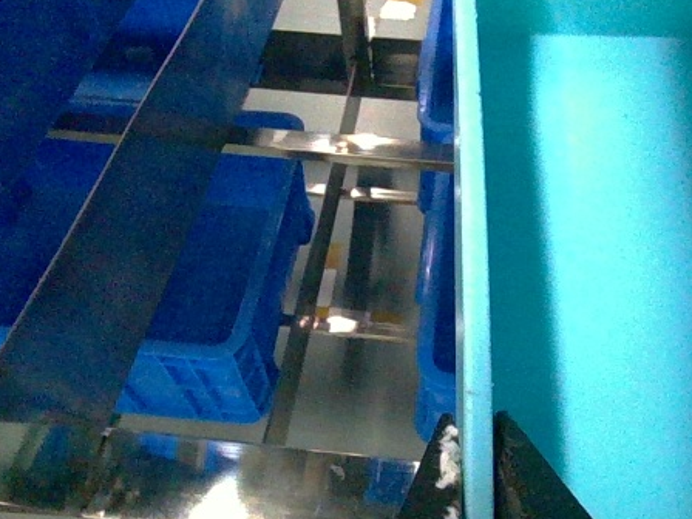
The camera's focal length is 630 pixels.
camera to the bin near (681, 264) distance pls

roughly 186 millimeters

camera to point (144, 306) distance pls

roughly 329 millimeters

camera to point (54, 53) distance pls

roughly 384 millimeters

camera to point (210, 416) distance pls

roughly 653 millimeters

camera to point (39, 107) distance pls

roughly 372 millimeters

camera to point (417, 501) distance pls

roughly 74 millimeters

